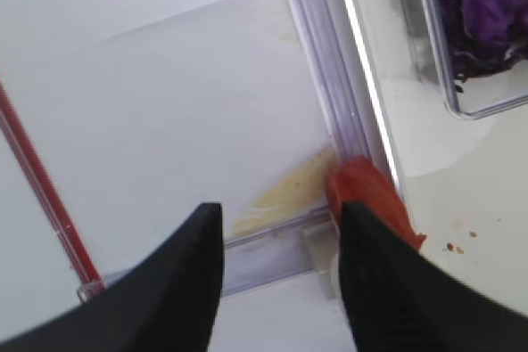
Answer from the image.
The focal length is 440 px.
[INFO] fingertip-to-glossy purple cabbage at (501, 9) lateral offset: right: 100 millimetres
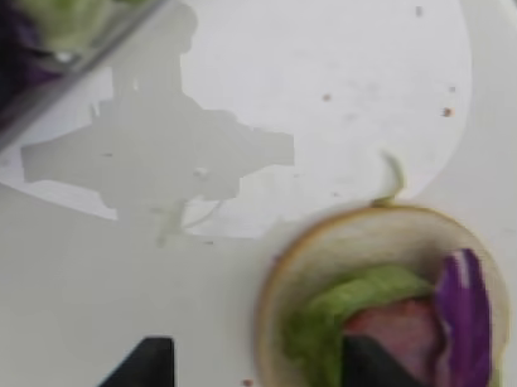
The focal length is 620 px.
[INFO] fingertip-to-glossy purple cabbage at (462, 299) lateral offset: right: 65 millimetres
